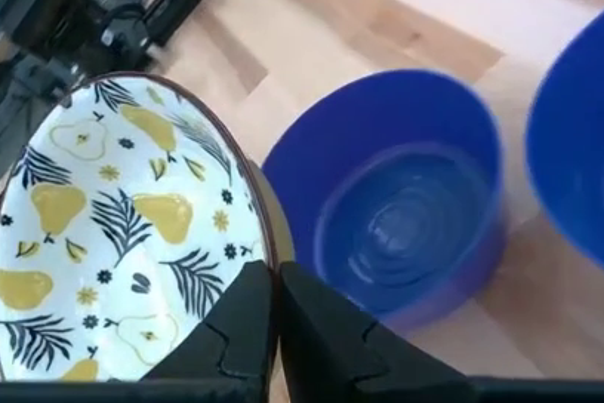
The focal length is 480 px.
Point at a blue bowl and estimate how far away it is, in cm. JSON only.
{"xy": [382, 168], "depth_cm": 25.9}
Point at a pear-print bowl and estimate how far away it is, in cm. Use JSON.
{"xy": [132, 230], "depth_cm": 19.0}
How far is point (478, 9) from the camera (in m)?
0.261
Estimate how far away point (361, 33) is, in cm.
32.2
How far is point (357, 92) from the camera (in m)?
0.233
